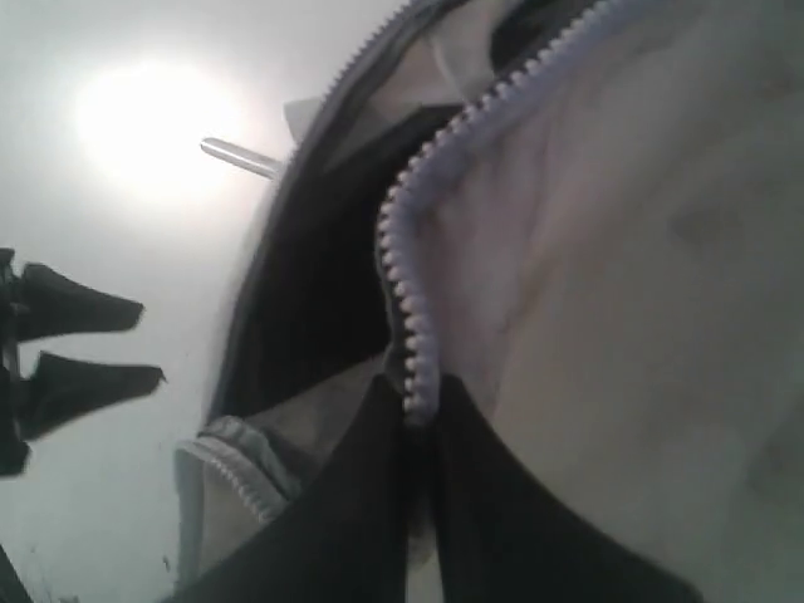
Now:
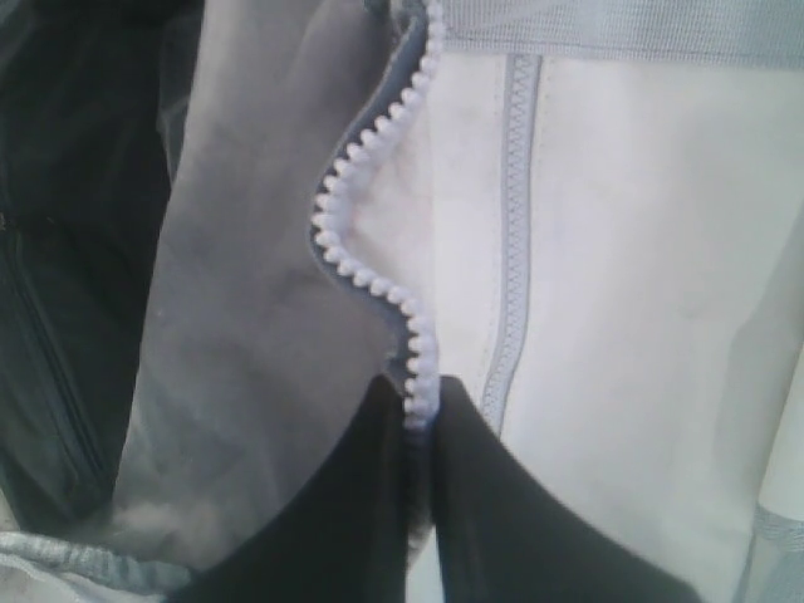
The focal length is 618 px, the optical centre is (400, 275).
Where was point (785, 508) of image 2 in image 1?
out of view
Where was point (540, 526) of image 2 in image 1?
on the gripper
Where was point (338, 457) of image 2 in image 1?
on the gripper
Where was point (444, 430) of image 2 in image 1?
on the gripper
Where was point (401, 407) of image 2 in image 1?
on the gripper
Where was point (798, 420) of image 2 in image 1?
out of view
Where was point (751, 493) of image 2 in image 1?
out of view
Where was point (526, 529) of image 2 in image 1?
on the gripper
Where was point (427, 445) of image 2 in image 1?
on the gripper
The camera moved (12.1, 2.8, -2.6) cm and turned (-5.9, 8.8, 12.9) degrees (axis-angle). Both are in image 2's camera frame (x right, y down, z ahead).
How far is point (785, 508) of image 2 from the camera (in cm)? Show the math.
Match in image 1: out of view, so can't triangulate
Estimated depth ~ 20.2 cm
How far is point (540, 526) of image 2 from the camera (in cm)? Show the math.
Match in image 1: it moves with the camera, so can't triangulate
Estimated depth ~ 6.9 cm
